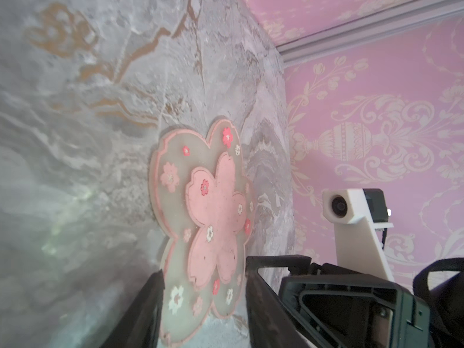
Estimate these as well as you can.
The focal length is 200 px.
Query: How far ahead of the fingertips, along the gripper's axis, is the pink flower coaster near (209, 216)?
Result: 56 mm
